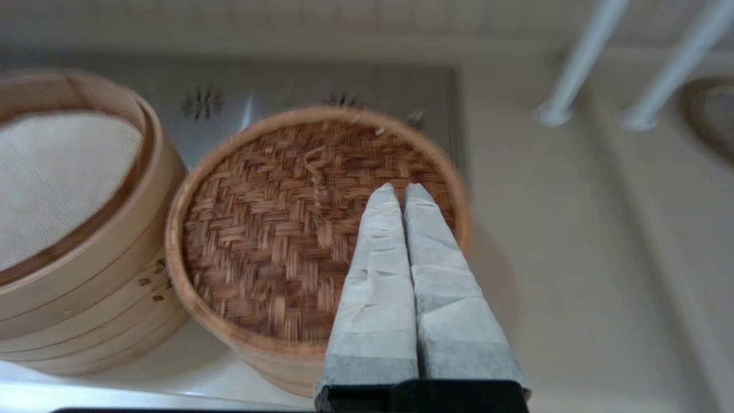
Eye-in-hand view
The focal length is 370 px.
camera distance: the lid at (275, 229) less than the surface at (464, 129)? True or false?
True.
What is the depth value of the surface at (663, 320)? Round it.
The depth is 43 cm.
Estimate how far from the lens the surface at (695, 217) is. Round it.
It's 52 cm away.
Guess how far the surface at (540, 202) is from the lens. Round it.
The surface at (540, 202) sits about 53 cm away.
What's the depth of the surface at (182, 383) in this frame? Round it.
40 cm.
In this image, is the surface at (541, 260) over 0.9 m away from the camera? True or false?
False.
